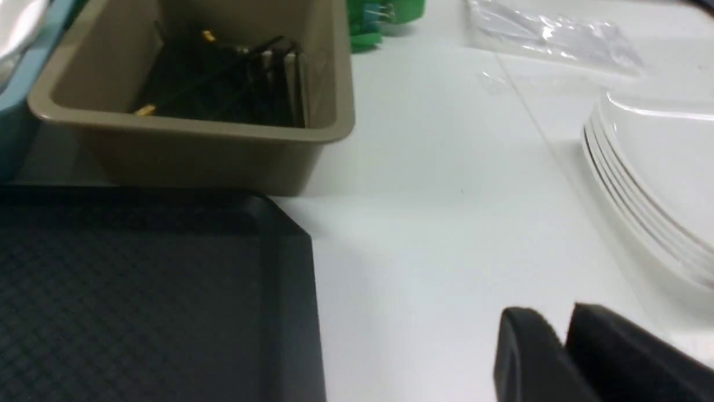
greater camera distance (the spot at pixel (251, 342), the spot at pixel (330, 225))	The spot at pixel (330, 225)
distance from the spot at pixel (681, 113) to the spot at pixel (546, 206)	21.0 centimeters
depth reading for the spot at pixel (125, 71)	51.3 centimeters
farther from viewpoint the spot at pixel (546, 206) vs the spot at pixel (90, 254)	The spot at pixel (546, 206)
